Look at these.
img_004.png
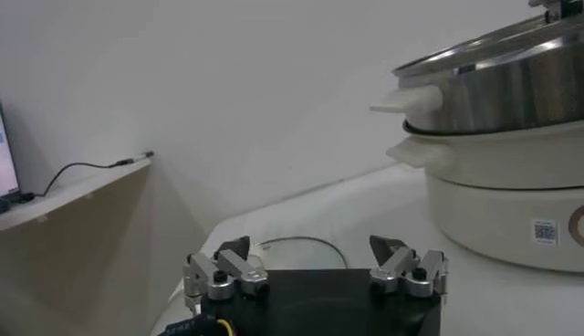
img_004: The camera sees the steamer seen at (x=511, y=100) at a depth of 23.3 cm.
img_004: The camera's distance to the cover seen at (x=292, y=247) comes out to 49.4 cm.
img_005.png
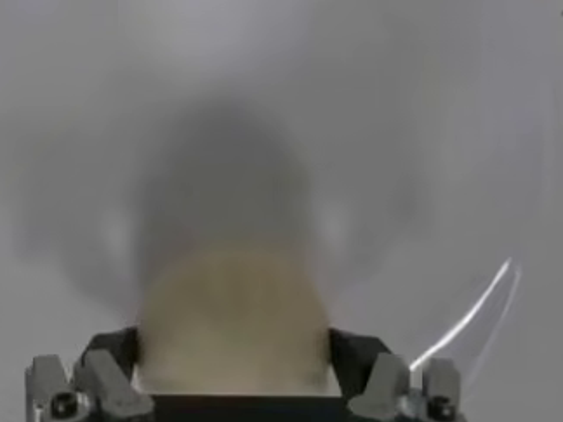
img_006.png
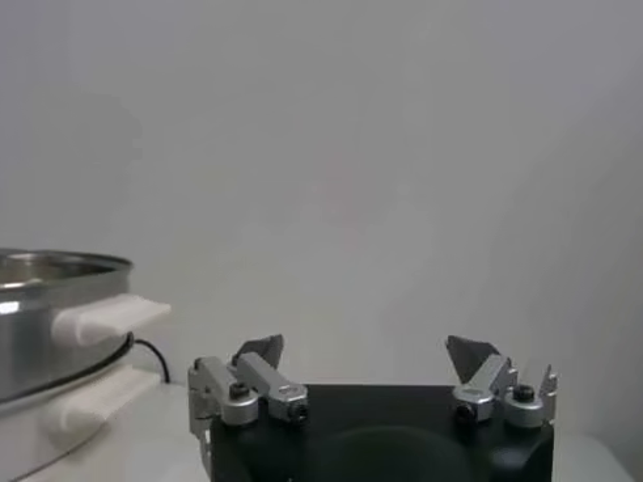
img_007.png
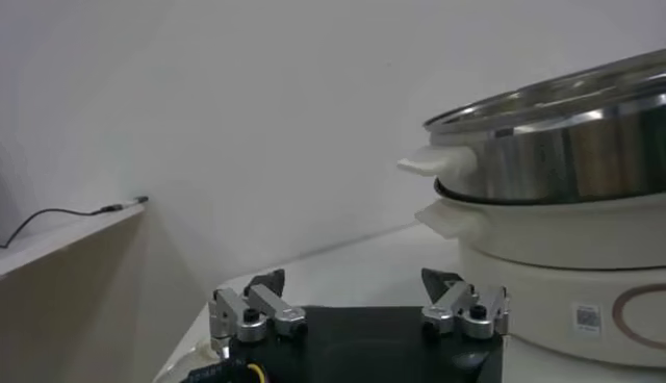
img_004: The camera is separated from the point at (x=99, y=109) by 69.1 cm.
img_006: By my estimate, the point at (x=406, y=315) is 60.0 cm from the camera.
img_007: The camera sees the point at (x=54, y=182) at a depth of 68.3 cm.
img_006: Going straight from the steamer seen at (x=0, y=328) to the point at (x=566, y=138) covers 60.7 cm.
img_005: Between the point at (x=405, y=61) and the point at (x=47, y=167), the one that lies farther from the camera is the point at (x=405, y=61).
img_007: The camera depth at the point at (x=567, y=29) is 63.5 cm.
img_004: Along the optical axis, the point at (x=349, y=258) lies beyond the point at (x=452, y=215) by 8.4 cm.
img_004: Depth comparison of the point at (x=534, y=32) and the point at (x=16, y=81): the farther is the point at (x=16, y=81).
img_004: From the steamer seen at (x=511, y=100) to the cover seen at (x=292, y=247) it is 36.2 cm.
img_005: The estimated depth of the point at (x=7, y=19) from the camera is 22.7 cm.
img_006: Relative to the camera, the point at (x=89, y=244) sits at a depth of 72.2 cm.
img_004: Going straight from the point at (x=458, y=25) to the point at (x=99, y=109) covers 81.4 cm.
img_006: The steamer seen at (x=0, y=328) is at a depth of 26.5 cm.
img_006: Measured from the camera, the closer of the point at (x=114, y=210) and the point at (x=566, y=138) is the point at (x=566, y=138).
